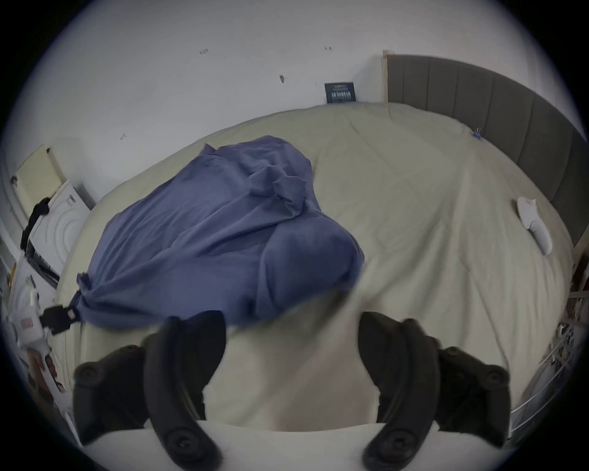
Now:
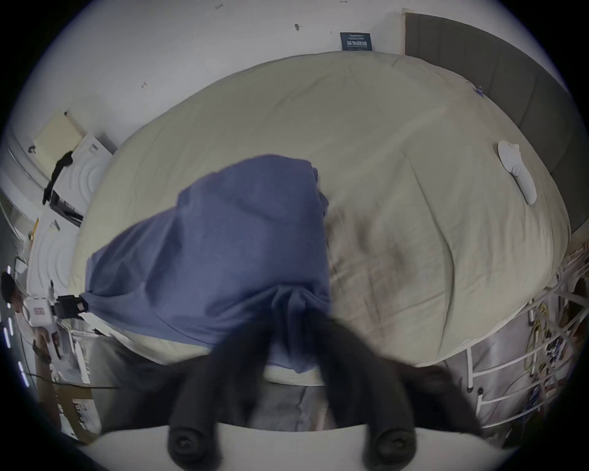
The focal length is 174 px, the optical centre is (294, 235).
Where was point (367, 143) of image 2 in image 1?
[430, 259]
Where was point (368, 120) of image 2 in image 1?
[417, 216]
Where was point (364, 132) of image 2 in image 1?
[421, 239]
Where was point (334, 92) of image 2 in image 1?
[356, 166]
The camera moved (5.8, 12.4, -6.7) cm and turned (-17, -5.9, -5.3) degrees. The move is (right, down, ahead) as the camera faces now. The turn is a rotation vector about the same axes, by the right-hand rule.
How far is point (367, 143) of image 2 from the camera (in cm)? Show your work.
Match in image 1: (430, 259)
Lens distortion: too large to triangulate
Depth by eye: about 20.2 cm
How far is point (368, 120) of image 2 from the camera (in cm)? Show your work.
Match in image 1: (417, 216)
Lens distortion: too large to triangulate
Depth by eye: about 22.1 cm
